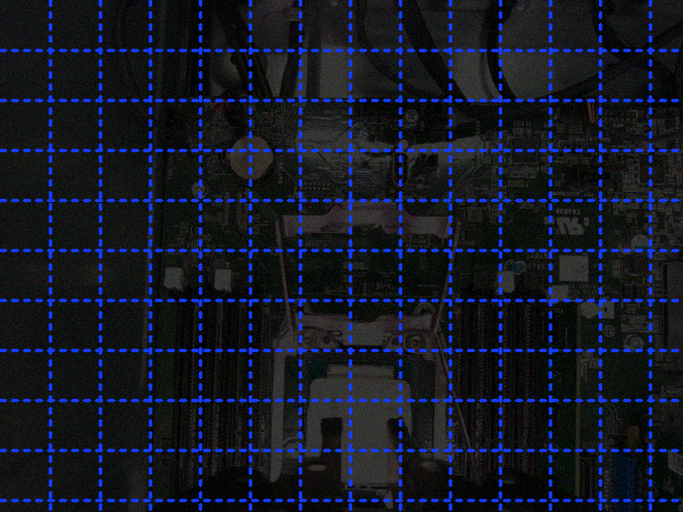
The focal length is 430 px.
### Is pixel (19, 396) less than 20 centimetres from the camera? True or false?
true

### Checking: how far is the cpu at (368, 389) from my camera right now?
17.8 centimetres

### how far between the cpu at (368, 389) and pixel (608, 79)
16.7 centimetres

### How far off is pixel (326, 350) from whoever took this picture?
18.2 centimetres

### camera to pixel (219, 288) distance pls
17.2 centimetres

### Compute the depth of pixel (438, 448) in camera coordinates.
18.3 centimetres

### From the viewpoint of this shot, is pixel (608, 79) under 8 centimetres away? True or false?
false

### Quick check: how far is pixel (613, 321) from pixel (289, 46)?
20.0 centimetres

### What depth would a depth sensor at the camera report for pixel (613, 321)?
18.6 centimetres

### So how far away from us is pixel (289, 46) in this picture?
20.9 centimetres

